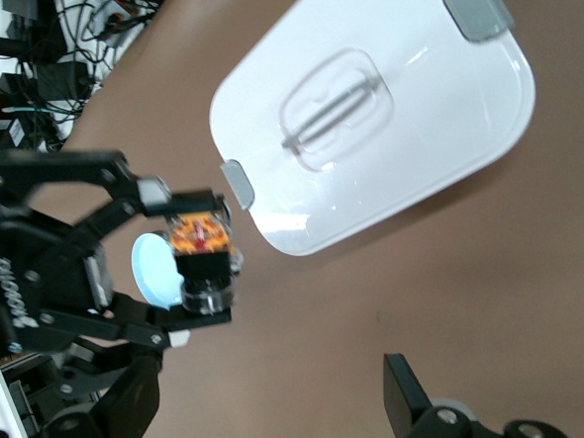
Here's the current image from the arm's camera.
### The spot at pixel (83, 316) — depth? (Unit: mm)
224mm

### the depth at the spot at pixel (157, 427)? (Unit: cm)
102.0cm

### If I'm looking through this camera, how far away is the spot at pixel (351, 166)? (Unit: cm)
39.3cm

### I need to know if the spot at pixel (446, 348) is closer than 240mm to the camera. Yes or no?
no

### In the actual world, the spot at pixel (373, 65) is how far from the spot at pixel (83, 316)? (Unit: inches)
12.4in

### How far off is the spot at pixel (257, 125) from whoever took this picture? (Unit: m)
0.448m

